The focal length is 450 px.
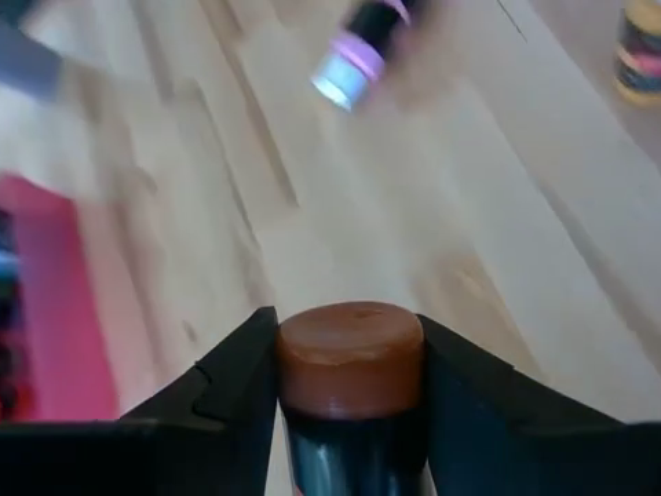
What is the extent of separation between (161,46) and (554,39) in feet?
1.071

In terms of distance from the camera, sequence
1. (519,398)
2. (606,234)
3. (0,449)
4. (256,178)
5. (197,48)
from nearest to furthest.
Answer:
(0,449)
(519,398)
(606,234)
(256,178)
(197,48)

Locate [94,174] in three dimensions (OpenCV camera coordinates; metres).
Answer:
(-0.236, -0.074, 0.428)

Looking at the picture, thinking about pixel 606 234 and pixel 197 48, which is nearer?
pixel 606 234

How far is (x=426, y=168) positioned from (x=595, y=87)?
0.093 m

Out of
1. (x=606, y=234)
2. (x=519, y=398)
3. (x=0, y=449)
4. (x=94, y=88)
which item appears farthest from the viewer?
(x=94, y=88)

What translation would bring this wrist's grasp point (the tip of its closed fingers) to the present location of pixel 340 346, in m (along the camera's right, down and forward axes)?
(-0.001, -0.001, -0.024)

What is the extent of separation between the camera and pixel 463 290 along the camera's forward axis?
254 millimetres

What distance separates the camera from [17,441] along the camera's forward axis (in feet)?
0.110

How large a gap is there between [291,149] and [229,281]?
108mm

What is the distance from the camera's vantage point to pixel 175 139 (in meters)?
0.379

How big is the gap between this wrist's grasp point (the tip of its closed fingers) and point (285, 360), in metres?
0.025

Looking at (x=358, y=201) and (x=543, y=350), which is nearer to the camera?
(x=543, y=350)

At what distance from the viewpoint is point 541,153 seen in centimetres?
24.5

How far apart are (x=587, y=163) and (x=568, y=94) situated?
0.039m

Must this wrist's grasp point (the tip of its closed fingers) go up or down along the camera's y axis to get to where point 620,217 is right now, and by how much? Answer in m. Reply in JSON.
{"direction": "up", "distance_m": 0.035}

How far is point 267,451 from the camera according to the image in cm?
8.7

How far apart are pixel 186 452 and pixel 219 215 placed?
1.029 feet

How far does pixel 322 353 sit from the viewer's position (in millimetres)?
84

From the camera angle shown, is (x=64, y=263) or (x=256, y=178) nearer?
(x=256, y=178)

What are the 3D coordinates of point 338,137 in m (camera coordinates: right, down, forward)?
(0.004, -0.075, 0.305)

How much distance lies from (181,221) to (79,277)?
0.125 meters

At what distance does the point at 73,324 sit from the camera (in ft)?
1.203

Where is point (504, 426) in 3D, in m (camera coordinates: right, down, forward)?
(0.024, 0.024, 0.062)

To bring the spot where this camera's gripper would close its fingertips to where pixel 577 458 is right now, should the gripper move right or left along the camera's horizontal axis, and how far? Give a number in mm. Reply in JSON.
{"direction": "right", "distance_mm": 24}

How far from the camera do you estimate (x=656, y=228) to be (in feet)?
0.718

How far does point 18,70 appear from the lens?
17.61 inches
